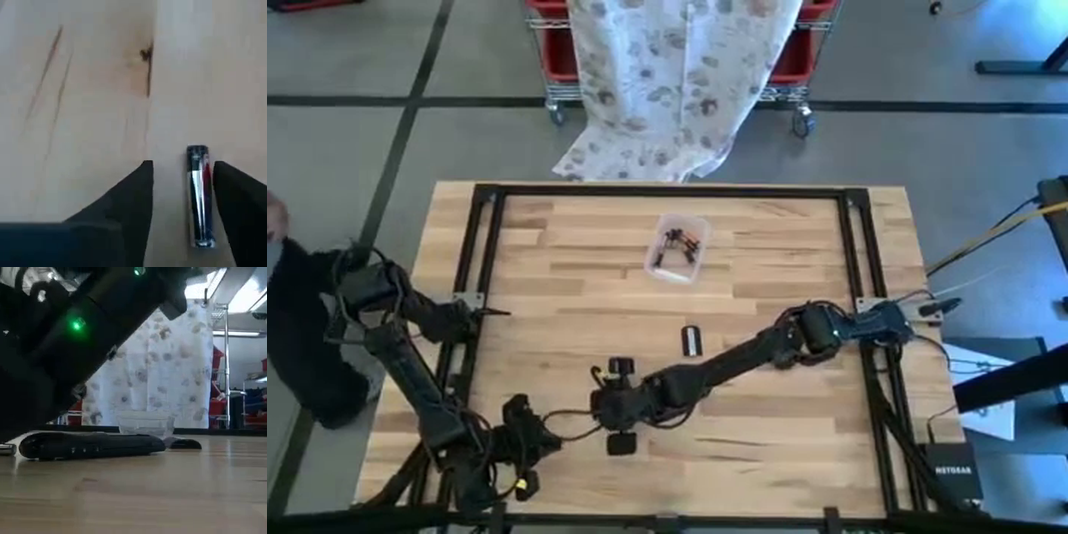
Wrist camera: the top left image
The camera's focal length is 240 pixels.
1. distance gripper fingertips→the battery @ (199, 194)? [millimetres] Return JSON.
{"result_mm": 19}
